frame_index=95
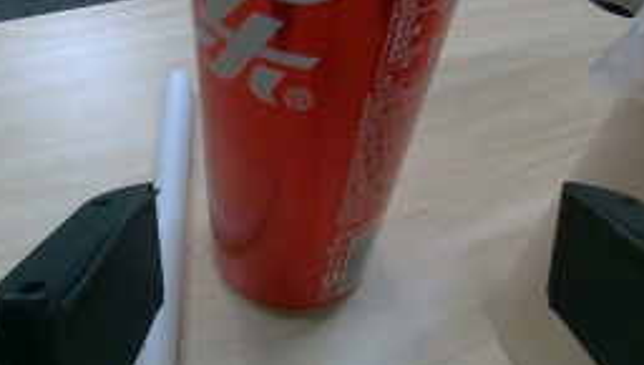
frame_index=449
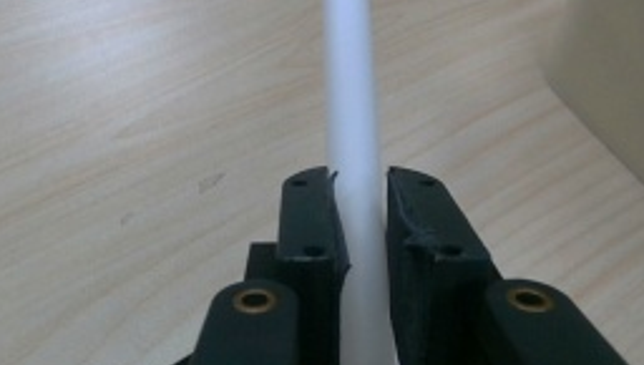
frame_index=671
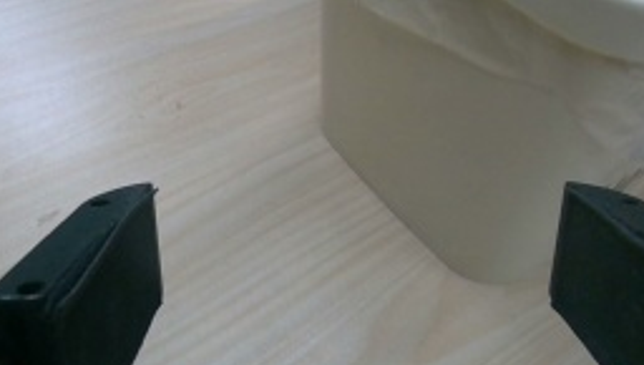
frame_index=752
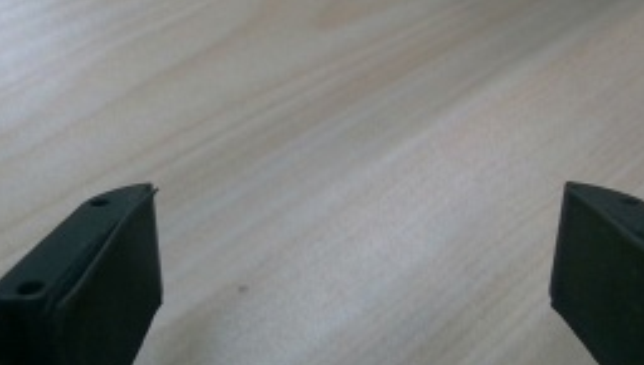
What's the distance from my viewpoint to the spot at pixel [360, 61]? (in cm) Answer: That's 16.6 centimeters.
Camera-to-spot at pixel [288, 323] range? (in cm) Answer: The camera is 12.0 centimeters from the spot at pixel [288, 323].
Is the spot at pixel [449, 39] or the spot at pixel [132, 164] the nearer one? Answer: Going with the spot at pixel [132, 164].
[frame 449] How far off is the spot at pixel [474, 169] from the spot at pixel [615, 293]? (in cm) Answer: Somewhere around 6.2 centimeters.
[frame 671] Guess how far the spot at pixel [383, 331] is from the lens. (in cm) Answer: It's about 22.9 centimeters away.
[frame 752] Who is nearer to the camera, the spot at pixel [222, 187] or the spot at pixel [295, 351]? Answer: That's the spot at pixel [295, 351].
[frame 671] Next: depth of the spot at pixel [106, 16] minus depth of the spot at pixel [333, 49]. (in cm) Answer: 11.2 centimeters more distance.
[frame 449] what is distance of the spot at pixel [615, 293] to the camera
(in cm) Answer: Close to 18.1 centimeters.
